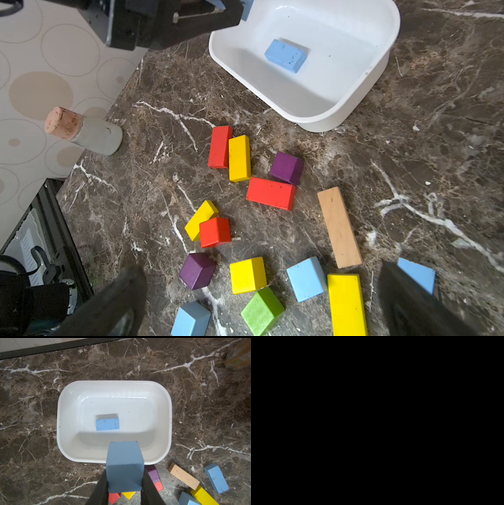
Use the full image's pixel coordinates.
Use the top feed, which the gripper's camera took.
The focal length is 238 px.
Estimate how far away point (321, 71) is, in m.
0.335
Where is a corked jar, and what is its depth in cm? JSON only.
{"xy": [85, 130], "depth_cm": 44.3}
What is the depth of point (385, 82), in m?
0.293
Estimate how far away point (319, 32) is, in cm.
35.4
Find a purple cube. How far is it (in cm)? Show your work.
Position in the image: (287, 168)
Endpoints: (273, 164), (302, 172)
Span in pixels = √((302 − 273)² + (172 − 164)²) = 30 px
True span ≈ 3.7 cm
Depth = focal length × true span ÷ span in pixels = 238 × 3.7 ÷ 30 = 29.4 cm
